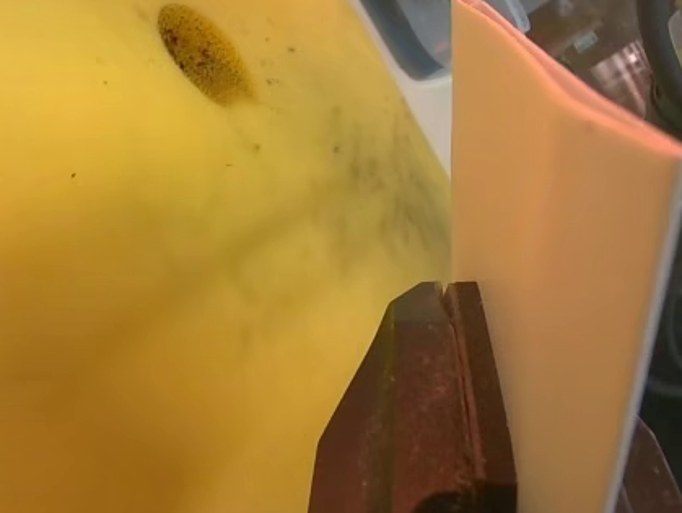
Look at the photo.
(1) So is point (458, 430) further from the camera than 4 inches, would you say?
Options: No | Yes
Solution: No
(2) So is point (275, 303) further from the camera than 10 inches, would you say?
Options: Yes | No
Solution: No
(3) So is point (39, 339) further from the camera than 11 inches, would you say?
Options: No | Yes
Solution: No
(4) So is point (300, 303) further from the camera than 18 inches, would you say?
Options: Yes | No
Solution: No
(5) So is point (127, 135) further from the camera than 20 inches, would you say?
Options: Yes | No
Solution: No
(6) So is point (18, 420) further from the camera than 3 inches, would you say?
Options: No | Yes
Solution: Yes
